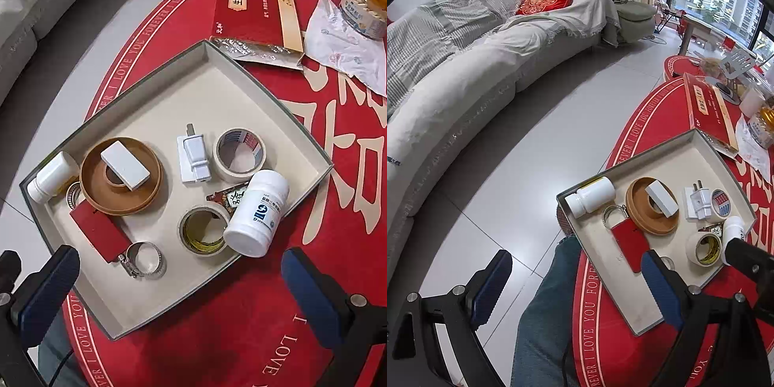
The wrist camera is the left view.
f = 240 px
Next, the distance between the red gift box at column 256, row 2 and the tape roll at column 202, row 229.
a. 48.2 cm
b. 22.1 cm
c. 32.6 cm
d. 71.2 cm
c

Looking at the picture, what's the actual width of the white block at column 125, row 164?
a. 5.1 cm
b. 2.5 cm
b

